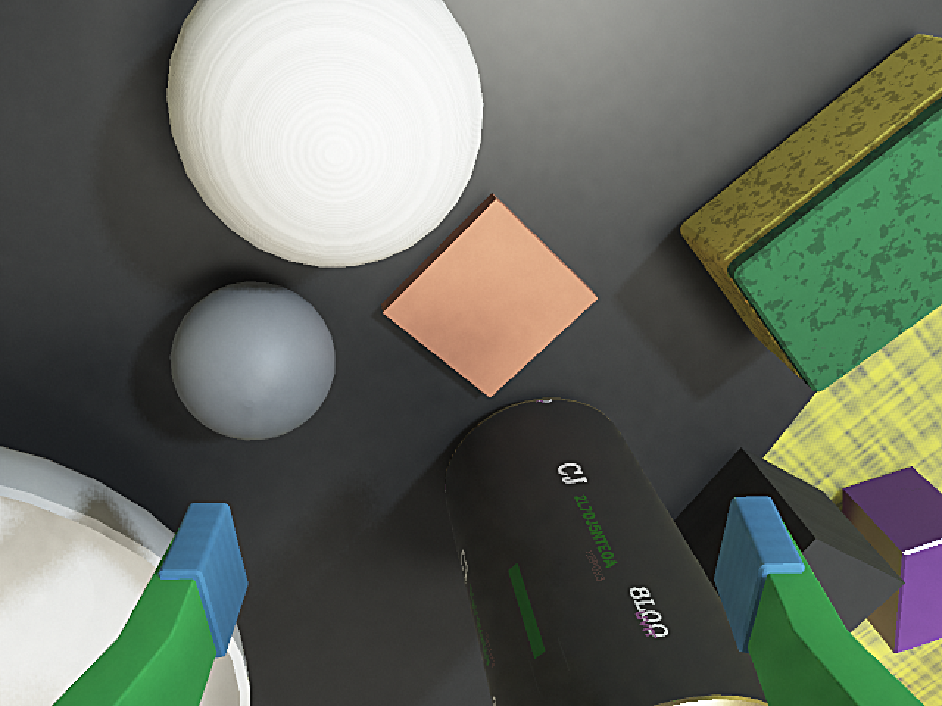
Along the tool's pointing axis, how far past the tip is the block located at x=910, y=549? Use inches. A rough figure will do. 4 in.
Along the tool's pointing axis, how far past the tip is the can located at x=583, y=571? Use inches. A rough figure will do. 1 in.
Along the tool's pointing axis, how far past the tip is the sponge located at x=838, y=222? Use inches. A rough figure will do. 3 in.
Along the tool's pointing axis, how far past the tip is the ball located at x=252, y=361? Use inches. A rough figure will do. 2 in.
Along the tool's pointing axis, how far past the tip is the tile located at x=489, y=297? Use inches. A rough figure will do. 4 in.
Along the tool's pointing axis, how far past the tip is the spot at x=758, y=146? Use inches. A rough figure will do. 5 in.
